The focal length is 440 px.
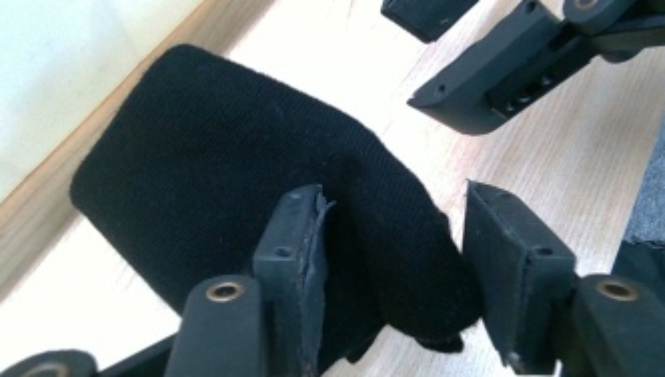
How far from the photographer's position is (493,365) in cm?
14.3

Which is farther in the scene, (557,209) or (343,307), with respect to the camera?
(557,209)

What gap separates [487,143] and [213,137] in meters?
0.115

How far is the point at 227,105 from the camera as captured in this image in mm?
95

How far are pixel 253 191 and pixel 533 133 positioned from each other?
126mm

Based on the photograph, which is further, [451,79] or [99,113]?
[99,113]

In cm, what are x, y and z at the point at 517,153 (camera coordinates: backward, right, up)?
(-17.1, 7.4, 1.4)

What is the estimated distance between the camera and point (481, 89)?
10.7 centimetres

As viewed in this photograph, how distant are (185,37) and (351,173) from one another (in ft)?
0.399

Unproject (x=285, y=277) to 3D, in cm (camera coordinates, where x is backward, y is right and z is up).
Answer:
(-6.9, -0.7, -1.4)

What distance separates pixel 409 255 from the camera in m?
0.090

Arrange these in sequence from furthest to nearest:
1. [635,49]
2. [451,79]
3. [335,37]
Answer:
[335,37]
[451,79]
[635,49]

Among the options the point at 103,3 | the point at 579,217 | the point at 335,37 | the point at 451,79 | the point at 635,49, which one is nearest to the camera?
the point at 635,49

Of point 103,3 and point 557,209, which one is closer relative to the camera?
point 103,3

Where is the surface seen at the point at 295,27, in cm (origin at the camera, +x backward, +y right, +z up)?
(-18.7, -1.6, 6.9)

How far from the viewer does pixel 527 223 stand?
0.241 ft

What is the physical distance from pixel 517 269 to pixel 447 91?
0.056 m

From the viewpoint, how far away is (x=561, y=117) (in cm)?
17.7

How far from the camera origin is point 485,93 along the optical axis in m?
0.109

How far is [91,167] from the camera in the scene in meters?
0.102

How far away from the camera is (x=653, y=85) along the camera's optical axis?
7.24 inches

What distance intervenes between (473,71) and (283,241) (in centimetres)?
6.4

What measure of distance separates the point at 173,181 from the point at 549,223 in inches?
5.28
